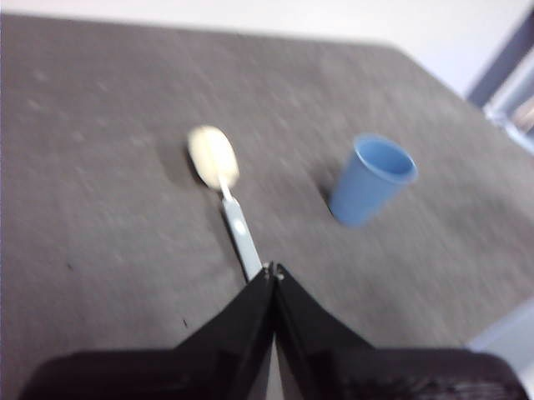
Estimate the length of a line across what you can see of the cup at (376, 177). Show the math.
True size ≈ 12.1 cm
Opposite edges: (356, 225), (392, 141)
Size in the image = √((392 − 356)² + (225 − 141)²) = 91 px
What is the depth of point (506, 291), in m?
0.523
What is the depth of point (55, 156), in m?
0.436
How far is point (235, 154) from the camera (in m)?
0.540
